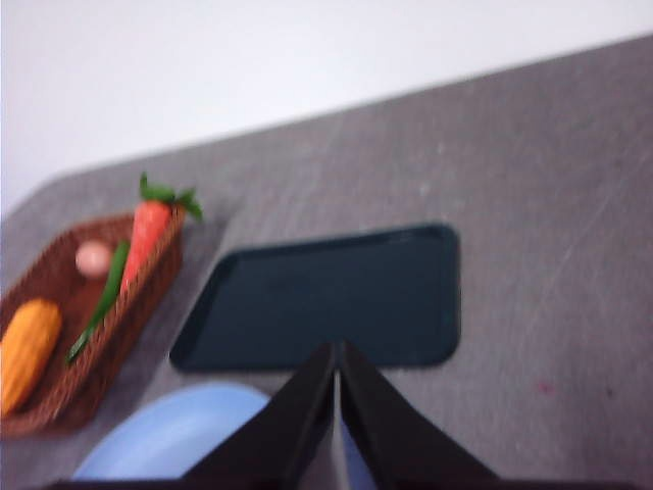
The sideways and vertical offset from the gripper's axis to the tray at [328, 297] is 0.007 meters to the left and 0.130 meters down.
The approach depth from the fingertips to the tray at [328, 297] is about 0.277 meters.
